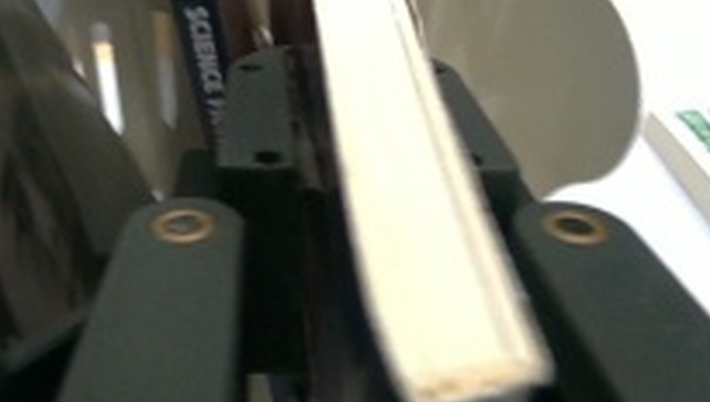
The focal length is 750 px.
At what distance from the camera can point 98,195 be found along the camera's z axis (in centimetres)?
27.9

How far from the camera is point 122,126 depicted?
0.32m

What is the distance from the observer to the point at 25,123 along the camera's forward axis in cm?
22.0

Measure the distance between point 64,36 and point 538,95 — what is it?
0.597 feet

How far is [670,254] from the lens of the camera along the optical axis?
395 mm

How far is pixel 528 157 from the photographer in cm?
30.2

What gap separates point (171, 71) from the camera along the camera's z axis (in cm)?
30.0

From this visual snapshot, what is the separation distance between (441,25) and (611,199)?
149 millimetres

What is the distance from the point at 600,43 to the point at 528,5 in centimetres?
3.9

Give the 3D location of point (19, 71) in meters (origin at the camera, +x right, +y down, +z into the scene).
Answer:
(-0.105, -0.040, 0.222)

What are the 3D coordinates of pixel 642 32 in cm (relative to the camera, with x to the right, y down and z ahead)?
(19.8, -11.8, 53.0)

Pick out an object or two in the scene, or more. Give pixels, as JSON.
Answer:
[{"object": "thick cream-edged magazine", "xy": [386, 161]}]

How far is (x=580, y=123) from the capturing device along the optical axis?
267 mm

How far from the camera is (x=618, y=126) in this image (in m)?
0.25

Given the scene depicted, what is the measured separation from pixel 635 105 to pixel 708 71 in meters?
0.30
